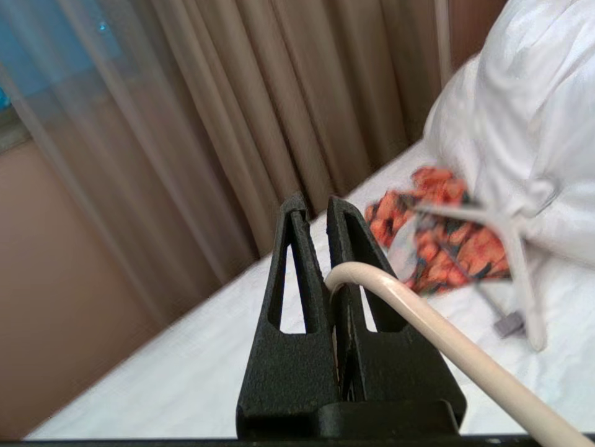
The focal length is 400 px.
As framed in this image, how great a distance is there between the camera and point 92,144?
1345 millimetres

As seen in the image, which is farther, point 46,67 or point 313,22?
point 313,22

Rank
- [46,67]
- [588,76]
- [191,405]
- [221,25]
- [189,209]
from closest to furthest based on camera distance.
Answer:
[588,76] → [191,405] → [46,67] → [221,25] → [189,209]

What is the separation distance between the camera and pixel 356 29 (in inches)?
67.82

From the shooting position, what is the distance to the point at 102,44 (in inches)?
51.16

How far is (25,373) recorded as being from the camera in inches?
54.28

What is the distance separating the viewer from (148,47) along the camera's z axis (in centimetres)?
139.3

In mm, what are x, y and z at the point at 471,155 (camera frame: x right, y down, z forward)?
(402, -157, 922)

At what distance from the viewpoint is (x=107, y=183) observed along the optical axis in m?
1.406

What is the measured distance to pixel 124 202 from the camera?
145.7 centimetres

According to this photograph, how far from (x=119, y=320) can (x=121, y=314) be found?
2.7 centimetres

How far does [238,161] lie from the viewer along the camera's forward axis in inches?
62.21

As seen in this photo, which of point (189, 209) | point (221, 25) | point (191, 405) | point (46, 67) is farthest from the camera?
point (189, 209)

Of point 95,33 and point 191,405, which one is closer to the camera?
point 191,405

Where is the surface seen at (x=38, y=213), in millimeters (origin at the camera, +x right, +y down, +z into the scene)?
(-882, -34, 1313)

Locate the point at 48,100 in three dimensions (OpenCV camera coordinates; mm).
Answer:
(-801, -393, 1240)

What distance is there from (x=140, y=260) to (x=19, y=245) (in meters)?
0.408

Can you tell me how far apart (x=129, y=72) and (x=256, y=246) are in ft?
2.903

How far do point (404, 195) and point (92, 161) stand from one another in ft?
3.475

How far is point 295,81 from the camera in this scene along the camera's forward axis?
1.645 m

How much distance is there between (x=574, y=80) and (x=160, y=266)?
145.8cm

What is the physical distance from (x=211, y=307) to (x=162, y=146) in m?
0.770

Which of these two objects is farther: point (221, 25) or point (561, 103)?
point (221, 25)
